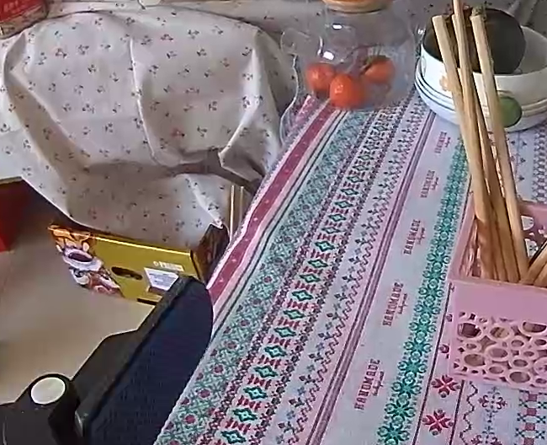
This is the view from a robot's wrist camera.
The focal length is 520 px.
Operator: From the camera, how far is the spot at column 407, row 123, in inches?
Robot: 21.3 inches or so.
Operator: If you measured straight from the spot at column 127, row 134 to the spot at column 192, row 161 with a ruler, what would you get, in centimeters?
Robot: About 11.0 centimeters apart.
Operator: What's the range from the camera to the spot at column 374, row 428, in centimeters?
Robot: Close to 29.8 centimeters.
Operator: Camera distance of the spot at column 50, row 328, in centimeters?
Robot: The depth is 81.2 centimeters.
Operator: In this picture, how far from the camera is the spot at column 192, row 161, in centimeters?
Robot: The camera is 76.1 centimeters from the spot at column 192, row 161.
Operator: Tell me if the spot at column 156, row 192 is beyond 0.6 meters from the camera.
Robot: Yes.
